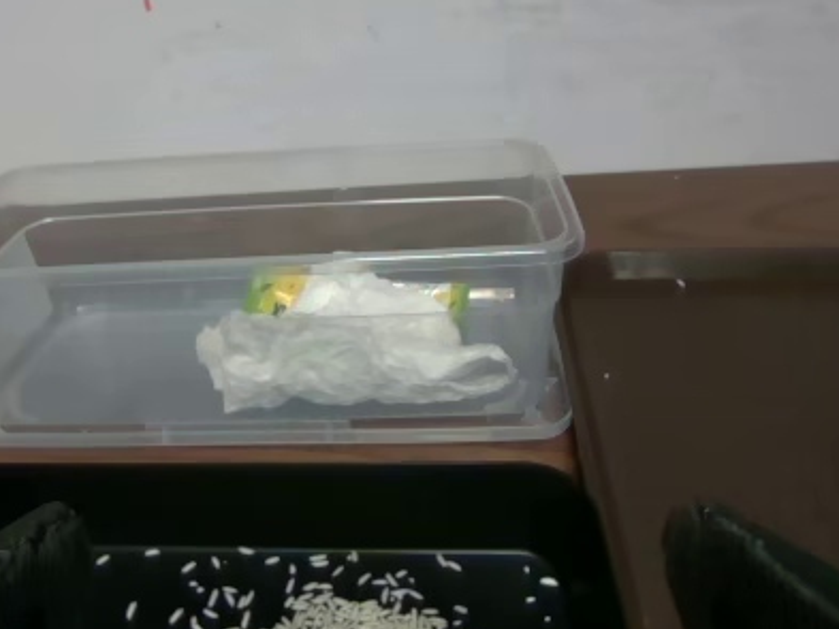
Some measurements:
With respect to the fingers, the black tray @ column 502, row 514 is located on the right.
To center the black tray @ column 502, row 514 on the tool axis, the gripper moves 5 cm right and 13 cm down.
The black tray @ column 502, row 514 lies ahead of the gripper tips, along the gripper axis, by 14 cm.
